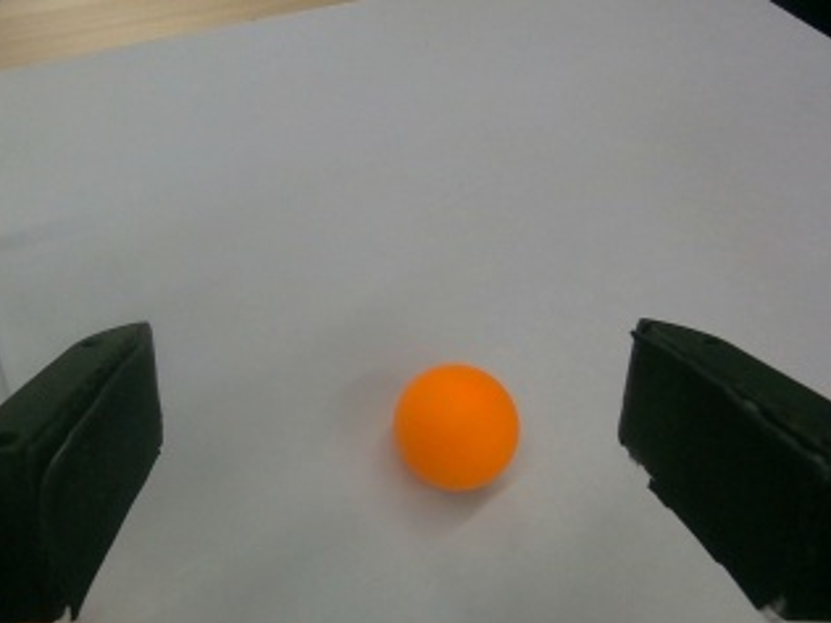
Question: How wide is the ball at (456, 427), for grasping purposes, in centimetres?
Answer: ~3.9 cm.

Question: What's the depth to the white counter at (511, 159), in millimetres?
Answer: ~298 mm.

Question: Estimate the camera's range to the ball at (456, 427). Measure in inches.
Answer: ~6.8 in.

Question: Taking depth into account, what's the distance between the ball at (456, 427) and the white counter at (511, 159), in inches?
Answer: ~7.1 in.

